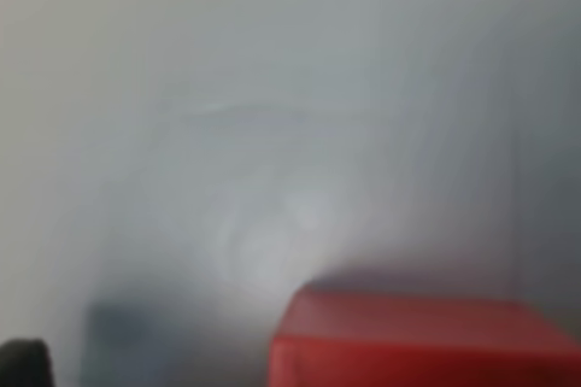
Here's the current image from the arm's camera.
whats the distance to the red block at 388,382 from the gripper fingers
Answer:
0.027m.
